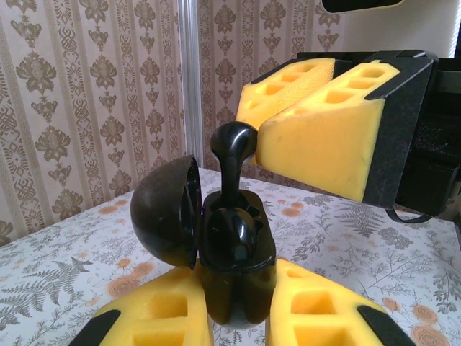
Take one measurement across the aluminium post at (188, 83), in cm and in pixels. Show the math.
Physical size: about 5.7 cm
Endpoints: (182, 84), (200, 83)
Size in pixels = sqrt((200 - 182)^2 + (84 - 83)^2) = 18 px
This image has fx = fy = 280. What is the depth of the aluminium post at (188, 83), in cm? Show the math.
Distance from the camera = focal length * physical size / size in pixels = 280 * 5.7 / 18 = 88.7 cm
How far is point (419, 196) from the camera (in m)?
0.13
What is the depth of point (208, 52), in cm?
82.3
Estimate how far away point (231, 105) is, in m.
0.83
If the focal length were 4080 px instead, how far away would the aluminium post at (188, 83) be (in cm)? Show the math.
Distance from the camera = focal length * physical size / size in pixels = 4080 * 5.7 / 18 = 1292.0 cm
